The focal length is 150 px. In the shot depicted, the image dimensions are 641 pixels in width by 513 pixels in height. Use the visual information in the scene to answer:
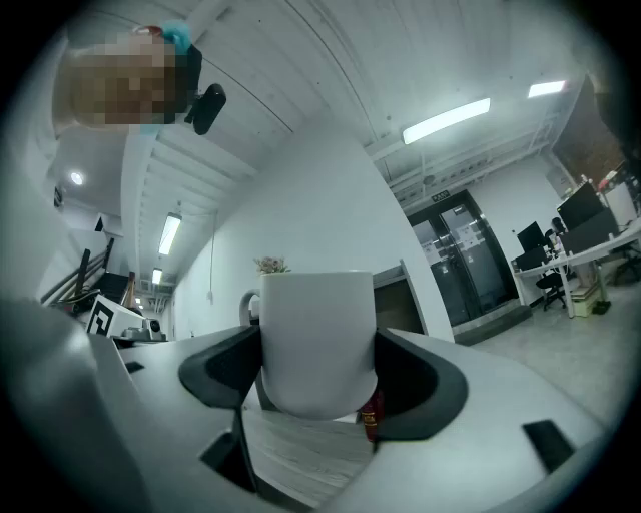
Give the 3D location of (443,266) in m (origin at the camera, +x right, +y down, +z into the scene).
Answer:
(2.411, 0.222, 2.498)

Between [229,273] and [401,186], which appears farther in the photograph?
[401,186]

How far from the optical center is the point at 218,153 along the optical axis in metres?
1.300

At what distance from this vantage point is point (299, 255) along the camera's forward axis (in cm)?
87.3

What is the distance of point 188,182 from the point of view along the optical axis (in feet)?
4.806

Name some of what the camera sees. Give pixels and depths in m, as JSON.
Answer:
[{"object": "cup", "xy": [317, 340], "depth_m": 0.068}]

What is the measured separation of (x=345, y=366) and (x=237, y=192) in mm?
2109

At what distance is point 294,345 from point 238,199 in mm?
1942

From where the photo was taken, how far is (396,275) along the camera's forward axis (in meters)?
0.560

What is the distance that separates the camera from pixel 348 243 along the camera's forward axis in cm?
71.7

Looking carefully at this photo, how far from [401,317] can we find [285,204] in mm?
980

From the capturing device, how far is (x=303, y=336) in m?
0.068

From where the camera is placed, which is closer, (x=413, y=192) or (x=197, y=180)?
(x=197, y=180)

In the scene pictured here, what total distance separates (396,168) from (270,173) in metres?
1.806

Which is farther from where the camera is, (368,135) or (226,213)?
(226,213)

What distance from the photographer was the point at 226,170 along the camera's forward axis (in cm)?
154.9

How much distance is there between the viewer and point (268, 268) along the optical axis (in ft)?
2.454

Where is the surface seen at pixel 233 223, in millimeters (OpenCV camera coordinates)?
(-958, -341, 1525)
